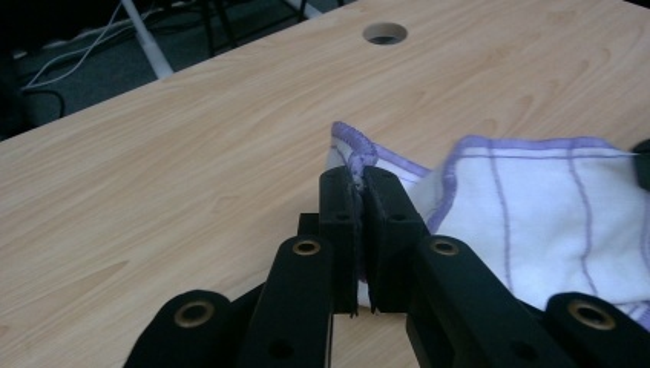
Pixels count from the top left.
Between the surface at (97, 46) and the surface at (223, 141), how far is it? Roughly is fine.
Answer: 178 cm.
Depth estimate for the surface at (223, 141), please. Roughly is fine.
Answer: 29 cm.
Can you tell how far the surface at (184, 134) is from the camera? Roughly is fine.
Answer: 30 cm.
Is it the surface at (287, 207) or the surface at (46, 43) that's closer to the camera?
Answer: The surface at (287, 207).
